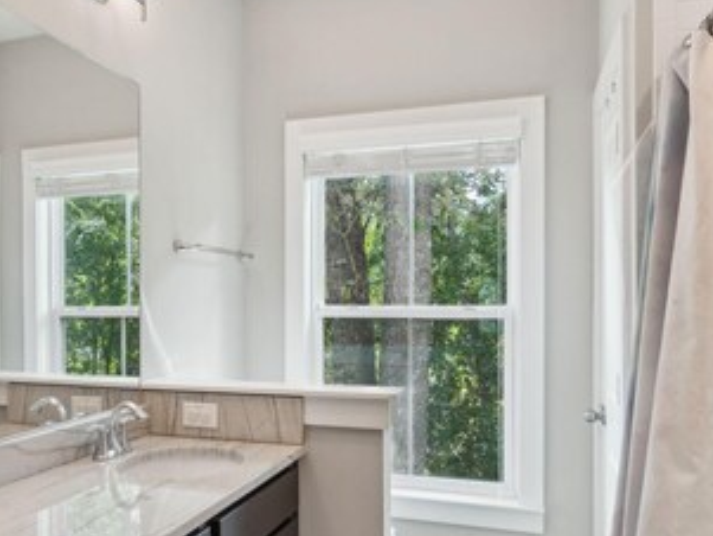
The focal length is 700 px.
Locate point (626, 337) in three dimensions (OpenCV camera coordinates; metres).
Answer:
(0.76, 0.20, 2.12)

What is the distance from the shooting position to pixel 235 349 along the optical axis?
3038mm

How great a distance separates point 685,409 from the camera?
1.48 m

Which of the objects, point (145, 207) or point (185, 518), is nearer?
point (185, 518)

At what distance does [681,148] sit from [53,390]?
165 cm

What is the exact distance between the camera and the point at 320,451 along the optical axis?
6.80 ft

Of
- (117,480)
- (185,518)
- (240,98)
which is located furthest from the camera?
(240,98)

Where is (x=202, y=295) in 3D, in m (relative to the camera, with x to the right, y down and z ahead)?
(-0.62, 0.11, 2.72)

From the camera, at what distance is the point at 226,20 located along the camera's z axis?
3021mm

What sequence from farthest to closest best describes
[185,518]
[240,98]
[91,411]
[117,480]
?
[240,98] > [91,411] > [117,480] > [185,518]

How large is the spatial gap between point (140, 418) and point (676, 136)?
1569mm

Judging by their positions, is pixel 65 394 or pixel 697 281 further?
pixel 65 394

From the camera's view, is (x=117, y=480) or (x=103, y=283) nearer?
(x=117, y=480)

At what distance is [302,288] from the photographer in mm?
3099

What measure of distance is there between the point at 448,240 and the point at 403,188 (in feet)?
0.96

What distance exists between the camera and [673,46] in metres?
1.96

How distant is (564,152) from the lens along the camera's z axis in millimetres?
2886

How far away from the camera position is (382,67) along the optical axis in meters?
3.05

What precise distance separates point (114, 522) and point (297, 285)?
1.82 meters

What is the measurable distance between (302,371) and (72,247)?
1.38 metres

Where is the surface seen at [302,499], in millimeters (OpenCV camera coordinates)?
(-172, 694, 2068)

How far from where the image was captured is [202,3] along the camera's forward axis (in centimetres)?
280

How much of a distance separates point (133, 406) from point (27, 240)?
0.60m
